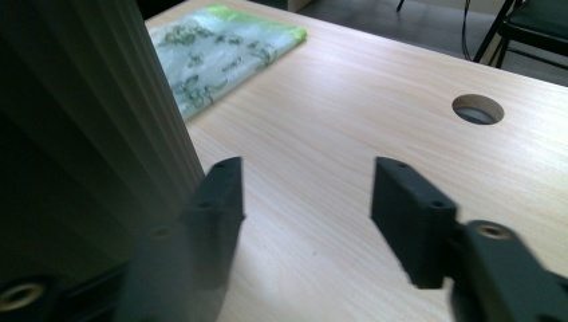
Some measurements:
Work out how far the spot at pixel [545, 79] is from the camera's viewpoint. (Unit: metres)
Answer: about 1.211 metres
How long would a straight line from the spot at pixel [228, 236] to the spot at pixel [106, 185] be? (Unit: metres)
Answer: about 0.058 metres
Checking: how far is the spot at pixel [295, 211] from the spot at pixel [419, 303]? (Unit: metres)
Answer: about 0.114 metres
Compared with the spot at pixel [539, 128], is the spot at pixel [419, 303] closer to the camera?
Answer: yep
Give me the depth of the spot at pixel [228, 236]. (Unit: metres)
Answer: about 0.078 metres
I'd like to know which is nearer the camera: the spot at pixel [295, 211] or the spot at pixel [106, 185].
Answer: the spot at pixel [106, 185]
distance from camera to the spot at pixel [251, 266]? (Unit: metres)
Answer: about 0.228 metres
